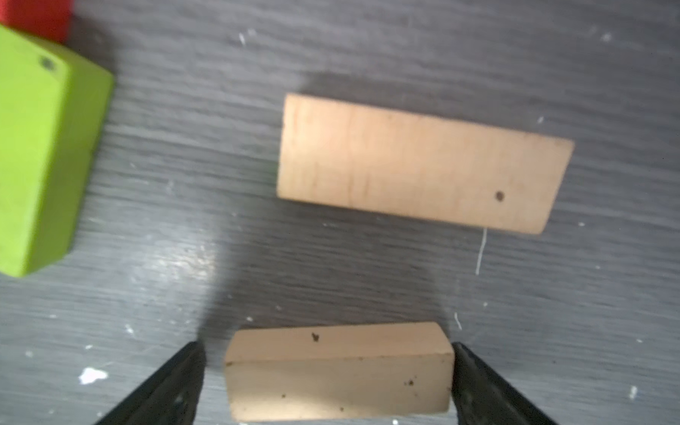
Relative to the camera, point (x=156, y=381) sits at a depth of 7.2 centimeters.
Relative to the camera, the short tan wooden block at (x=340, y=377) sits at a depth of 8.1 centimeters.
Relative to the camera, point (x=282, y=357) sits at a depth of 8.0 centimeters.
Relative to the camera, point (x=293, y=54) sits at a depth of 7.0 centimeters.
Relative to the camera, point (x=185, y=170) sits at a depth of 7.7 centimeters.
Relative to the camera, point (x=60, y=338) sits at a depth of 9.4 centimeters.
